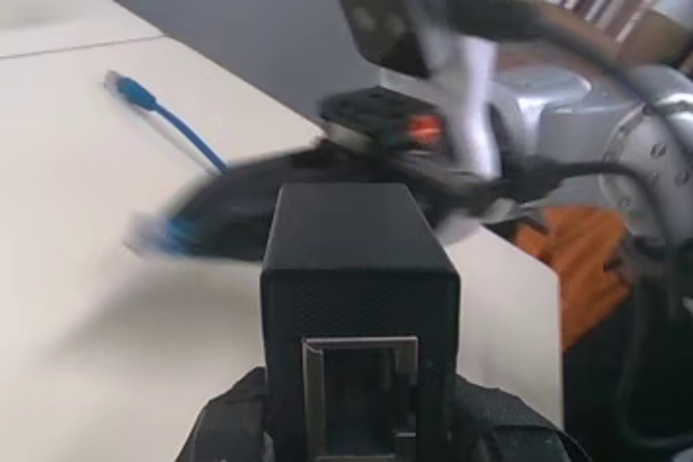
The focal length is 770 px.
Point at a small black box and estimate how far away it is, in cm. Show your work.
Location: (362, 451)
Endpoints: (274, 450), (449, 450)
Apparent size = 449 - 274 = 175 px
True size ≈ 1.8 cm
Distance = focal length · true size / apparent size = 770 · 1.8 / 175 = 7.9 cm
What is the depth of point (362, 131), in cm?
28.7
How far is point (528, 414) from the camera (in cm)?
8.1
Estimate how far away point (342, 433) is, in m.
0.080
